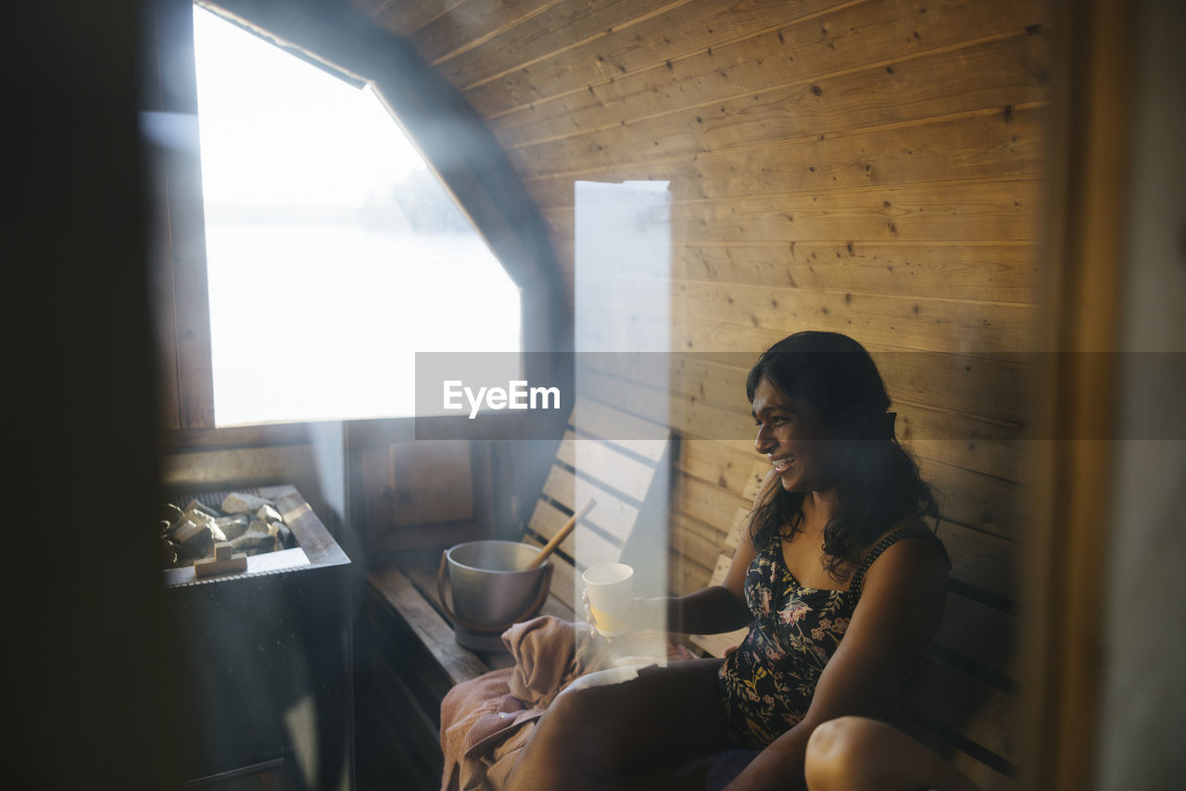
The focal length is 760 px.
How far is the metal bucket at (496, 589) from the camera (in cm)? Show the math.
Edge pixels: (437, 585), (550, 585)
Actual size ≈ 25.1 cm
Apparent size = 550 − 437 = 113 px
Distance = focal length × actual size / apparent size = 760 × 25.1 / 113 = 168.8 cm
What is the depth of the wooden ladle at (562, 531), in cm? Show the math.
Edge pixels: (594, 499), (529, 569)
Actual size ≈ 20.9 cm
Apparent size = √((594 − 529)² + (569 − 499)²) = 96 px
Distance = focal length × actual size / apparent size = 760 × 20.9 / 96 = 165.5 cm
